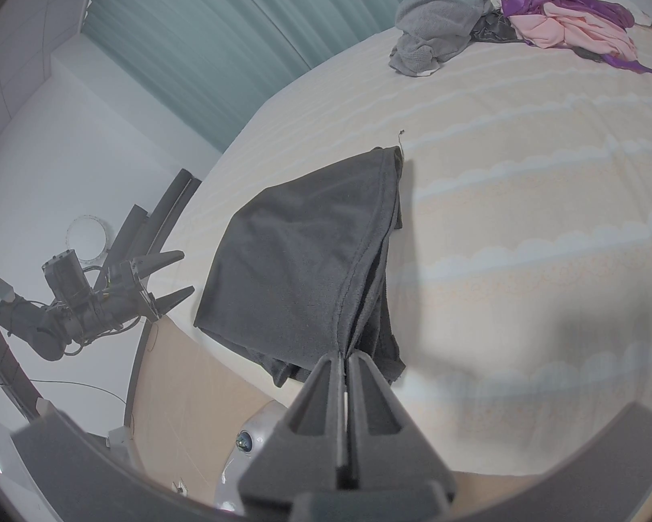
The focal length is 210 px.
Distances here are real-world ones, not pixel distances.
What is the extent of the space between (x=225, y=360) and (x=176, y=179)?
251.9 centimetres

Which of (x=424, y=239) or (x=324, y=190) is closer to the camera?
(x=424, y=239)

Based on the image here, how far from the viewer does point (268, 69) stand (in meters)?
1.259

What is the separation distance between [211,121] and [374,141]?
8.139 ft

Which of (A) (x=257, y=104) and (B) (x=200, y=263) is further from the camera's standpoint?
(A) (x=257, y=104)

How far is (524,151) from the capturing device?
11.5cm

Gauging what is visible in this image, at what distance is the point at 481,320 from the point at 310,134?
1.369 ft

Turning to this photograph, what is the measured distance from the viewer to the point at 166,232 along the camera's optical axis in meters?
1.889

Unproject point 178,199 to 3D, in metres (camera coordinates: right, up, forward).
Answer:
(-1.644, 0.655, 1.991)

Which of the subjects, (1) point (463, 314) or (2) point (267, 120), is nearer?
(1) point (463, 314)

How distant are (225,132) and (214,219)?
2.158 metres

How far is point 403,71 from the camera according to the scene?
0.879 feet

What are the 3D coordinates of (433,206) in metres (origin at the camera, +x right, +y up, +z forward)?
(0.088, 0.044, 0.154)

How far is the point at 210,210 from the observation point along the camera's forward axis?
55.9 centimetres

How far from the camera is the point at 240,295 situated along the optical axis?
9.15 inches

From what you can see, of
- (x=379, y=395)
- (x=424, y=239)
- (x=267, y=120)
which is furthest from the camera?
(x=267, y=120)

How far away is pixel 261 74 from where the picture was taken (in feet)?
4.269

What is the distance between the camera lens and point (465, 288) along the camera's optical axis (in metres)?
0.114

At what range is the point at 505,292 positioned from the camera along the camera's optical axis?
9.7 centimetres

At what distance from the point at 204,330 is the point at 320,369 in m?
0.254

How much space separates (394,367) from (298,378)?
7.6cm

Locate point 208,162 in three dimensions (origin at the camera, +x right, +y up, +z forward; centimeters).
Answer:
(-144.4, 116.1, 218.7)

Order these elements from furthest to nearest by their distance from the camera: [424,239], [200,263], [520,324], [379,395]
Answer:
[200,263]
[424,239]
[520,324]
[379,395]
